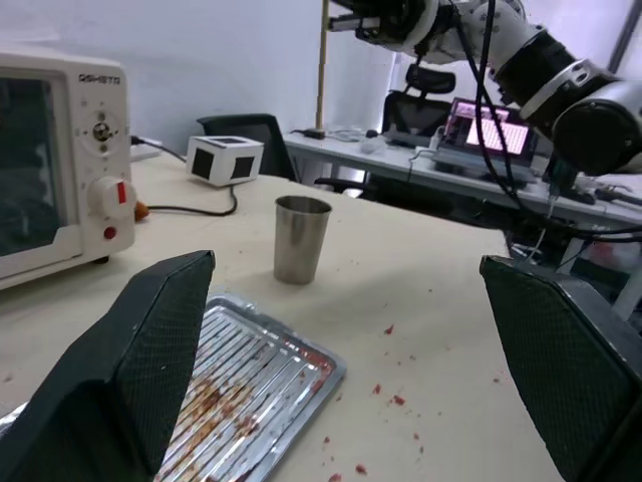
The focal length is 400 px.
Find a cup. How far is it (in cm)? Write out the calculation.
Pixel: (299, 238)
Endpoints: (301, 284), (303, 196)
Size in the image = sqrt((303 - 301)^2 + (284 - 196)^2) = 88 px
Actual size: about 9.9 cm
Depth = focal length * actual size / size in the image = 400 * 9.9 / 88 = 45.0 cm
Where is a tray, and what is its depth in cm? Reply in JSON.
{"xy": [261, 377], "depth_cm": 28.8}
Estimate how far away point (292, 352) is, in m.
0.318
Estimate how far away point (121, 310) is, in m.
0.066
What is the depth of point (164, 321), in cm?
7.1
